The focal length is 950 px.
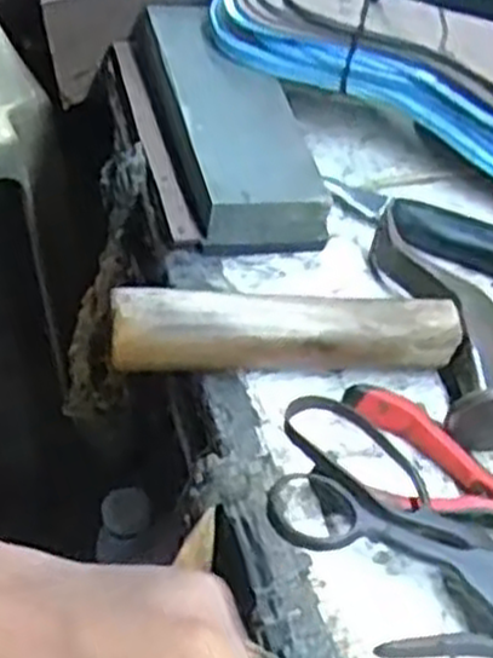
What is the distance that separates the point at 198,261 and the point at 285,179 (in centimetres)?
6.2

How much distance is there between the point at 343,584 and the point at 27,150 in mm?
845

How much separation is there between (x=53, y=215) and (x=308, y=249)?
705mm

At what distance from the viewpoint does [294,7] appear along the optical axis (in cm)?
52.8

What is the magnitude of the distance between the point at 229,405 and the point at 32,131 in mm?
748

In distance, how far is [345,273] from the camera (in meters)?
0.483

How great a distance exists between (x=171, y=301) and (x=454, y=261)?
17.1 cm

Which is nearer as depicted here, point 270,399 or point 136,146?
point 270,399

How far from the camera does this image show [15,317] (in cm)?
139.6

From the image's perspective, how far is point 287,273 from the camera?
47.2 cm

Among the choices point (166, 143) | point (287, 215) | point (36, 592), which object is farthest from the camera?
point (166, 143)

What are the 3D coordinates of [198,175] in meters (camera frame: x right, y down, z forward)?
(-0.024, -0.076, 0.481)

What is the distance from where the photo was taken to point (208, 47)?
21.88 inches

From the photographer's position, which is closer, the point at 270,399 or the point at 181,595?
the point at 181,595

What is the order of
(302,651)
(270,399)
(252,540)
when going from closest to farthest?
(302,651) < (252,540) < (270,399)

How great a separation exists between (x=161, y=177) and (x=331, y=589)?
24.8 cm

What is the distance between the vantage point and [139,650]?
0.206 m

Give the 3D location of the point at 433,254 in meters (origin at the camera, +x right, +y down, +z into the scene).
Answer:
(0.096, -0.038, 0.492)

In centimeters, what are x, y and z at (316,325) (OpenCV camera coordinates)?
(3.0, -0.1, 40.7)

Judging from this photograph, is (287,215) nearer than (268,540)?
No

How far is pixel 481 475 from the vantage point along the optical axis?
381mm

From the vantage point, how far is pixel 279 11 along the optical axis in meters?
0.531

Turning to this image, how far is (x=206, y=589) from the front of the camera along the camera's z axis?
0.231 meters
